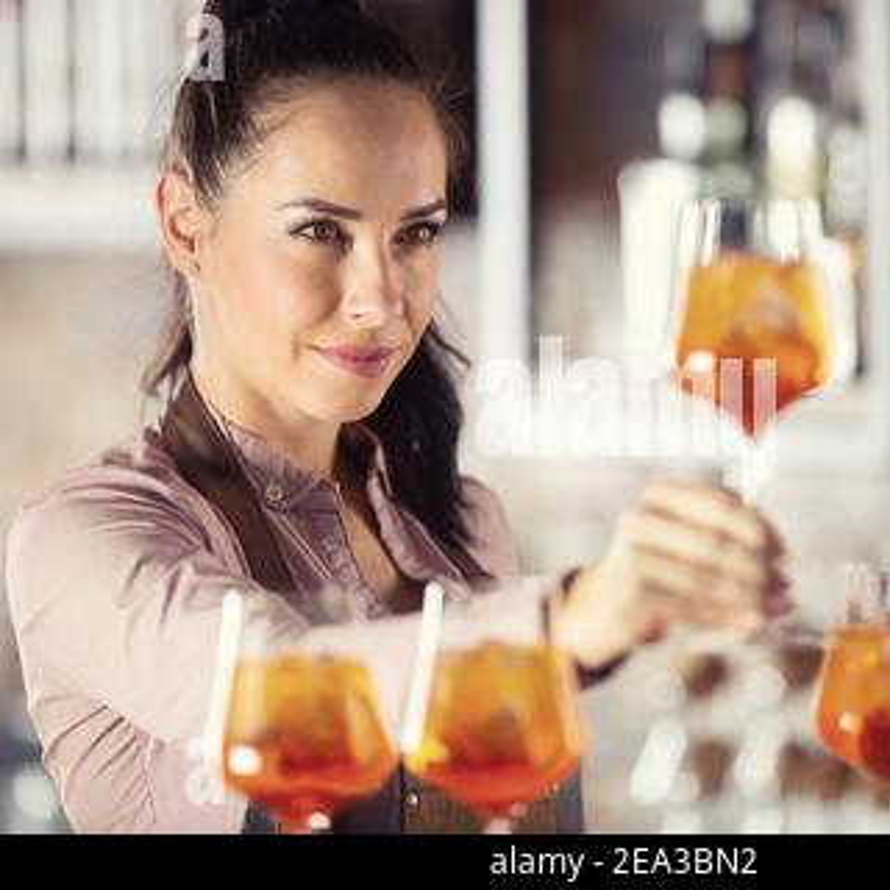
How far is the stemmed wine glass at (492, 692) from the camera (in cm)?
191.9
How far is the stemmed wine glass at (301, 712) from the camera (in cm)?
190.7
